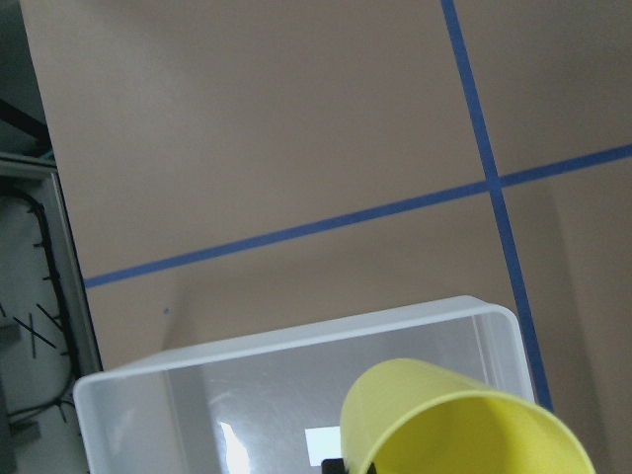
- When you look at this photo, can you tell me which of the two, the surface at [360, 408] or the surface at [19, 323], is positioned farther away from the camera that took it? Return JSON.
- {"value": "surface at [19, 323]"}
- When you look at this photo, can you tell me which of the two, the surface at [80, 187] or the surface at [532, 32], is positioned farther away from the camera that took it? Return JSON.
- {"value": "surface at [80, 187]"}
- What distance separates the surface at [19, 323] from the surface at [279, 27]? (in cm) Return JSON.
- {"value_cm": 133.0}
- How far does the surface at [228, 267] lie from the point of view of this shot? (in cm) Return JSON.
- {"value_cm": 43.0}
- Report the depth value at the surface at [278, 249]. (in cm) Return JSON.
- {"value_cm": 42.0}
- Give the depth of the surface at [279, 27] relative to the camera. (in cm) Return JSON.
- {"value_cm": 41.2}
